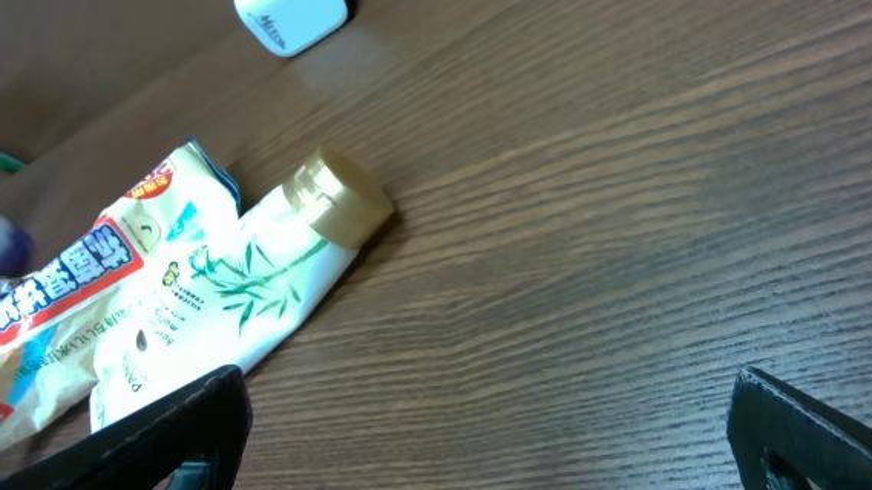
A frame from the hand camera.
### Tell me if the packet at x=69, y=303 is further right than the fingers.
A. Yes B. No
B. No

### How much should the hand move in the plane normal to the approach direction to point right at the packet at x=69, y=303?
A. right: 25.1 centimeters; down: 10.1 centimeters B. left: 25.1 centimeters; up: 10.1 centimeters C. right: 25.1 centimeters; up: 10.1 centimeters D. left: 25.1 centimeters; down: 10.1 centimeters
D. left: 25.1 centimeters; down: 10.1 centimeters

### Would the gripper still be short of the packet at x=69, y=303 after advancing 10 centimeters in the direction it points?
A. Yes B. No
A. Yes

